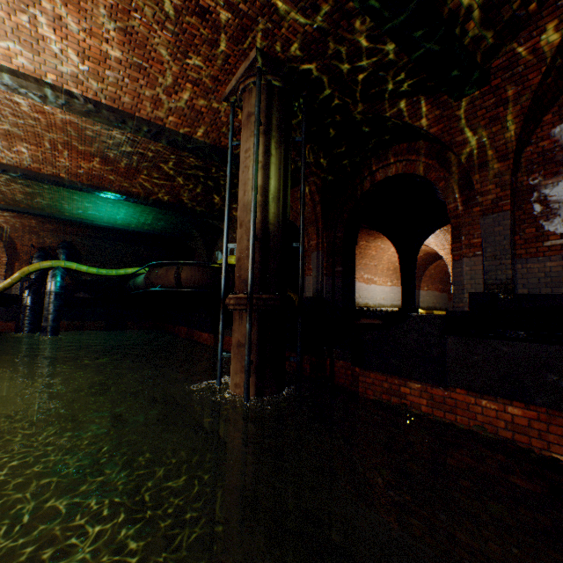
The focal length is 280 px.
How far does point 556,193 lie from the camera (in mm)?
4891

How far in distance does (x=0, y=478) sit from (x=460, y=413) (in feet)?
43.4

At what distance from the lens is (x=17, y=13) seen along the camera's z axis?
4.29 metres

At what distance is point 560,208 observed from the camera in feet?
15.8

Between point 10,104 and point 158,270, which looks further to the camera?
point 158,270

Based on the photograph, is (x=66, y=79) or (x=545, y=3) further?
(x=66, y=79)

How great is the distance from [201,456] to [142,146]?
32.1 ft

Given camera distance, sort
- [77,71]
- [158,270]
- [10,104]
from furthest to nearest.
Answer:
1. [158,270]
2. [10,104]
3. [77,71]

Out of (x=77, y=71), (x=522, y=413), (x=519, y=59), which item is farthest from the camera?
(x=77, y=71)

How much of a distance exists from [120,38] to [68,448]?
13.6 metres

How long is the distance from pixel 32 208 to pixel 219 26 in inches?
514

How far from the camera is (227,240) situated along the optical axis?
18.4ft

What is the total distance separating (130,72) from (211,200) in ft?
20.4

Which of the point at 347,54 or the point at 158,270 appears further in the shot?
the point at 158,270

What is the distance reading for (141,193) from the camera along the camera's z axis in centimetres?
1062

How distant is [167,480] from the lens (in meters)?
8.60

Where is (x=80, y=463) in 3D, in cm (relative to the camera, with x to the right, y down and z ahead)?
(-694, 627, 972)

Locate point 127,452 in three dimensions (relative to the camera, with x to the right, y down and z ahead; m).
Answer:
(-5.66, 6.31, 10.38)

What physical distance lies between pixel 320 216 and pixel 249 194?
447 centimetres

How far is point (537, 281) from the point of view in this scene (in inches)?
197

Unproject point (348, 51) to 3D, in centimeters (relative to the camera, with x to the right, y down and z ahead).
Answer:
(112, -382, 468)

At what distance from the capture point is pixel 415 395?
4340 mm

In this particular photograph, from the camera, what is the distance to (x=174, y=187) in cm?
1047
